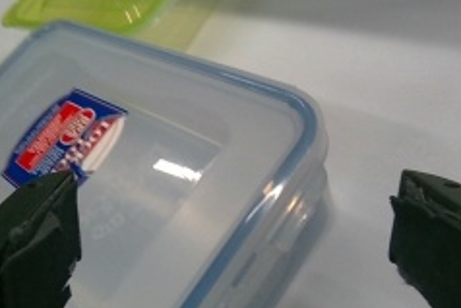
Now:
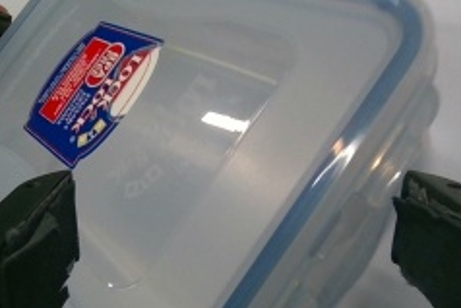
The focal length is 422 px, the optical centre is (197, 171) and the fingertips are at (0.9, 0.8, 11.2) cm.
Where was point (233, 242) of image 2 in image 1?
[178, 273]
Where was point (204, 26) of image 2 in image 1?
[161, 102]
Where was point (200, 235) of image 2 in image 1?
[153, 268]
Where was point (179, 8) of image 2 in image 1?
[141, 85]
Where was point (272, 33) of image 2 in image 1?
[214, 114]
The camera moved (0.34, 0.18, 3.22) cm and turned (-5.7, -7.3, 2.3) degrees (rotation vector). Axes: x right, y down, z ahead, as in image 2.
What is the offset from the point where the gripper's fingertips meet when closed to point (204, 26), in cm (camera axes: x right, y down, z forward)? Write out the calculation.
Same point in image 1: (161, 102)
Lens distortion: small
Without the rotation = (161, 102) rotated by (5.7, 7.3, -2.3) degrees = (211, 59)
Disparity in y = 59 - 26 = 33 px
Pixels from centre = 59 - 171 = -112 px
Depth = (focal length · move down - pixels from centre · move ahead) / disparity = (422 · 0.18 - (-112) · 3.22) / 33 = (75.96 - (-360.64)) / 33 = 436.6 / 33 = 13.2 cm
Right of the camera = (x - centre x) · depth / focal length = (204 - 197) · 13.2 / 422 = 0.2 cm
Down from the camera = (y - centre y) · depth / focal length = (26 - 171) · 13.2 / 422 = -4.5 cm
Offset = (right, down, depth) - fingertips = (0.2, -4.5, 13.2) - (0.9, 0.8, 11.2) = (-0.7, -5.3, 2.0) cm
Would the fingertips close on that exact spot? no
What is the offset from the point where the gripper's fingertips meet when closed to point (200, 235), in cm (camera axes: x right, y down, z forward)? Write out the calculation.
Same point in image 1: (153, 268)
Lens distortion: small
Without the rotation = (153, 268) rotated by (5.7, 7.3, -2.3) degrees = (210, 225)
Disparity in x = 210 - 200 = 10 px
Pixels from centre = 210 - 197 = 13 px
Depth = (focal length · move right - pixels from centre · move ahead) / disparity = (422 · 0.34 - 13 · 3.22) / 10 = (143.48 - 41.86) / 10 = 101.62 / 10 = 10.2 cm
Right of the camera = (x - centre x) · depth / focal length = (200 - 197) · 10.2 / 422 = 0.1 cm
Down from the camera = (y - centre y) · depth / focal length = (235 - 171) · 10.2 / 422 = 1.5 cm
Offset = (right, down, depth) - fingertips = (0.1, 1.5, 10.2) - (0.9, 0.8, 11.2) = (-0.8, 0.7, -1.0) cm
Would the fingertips close on that exact spot? yes
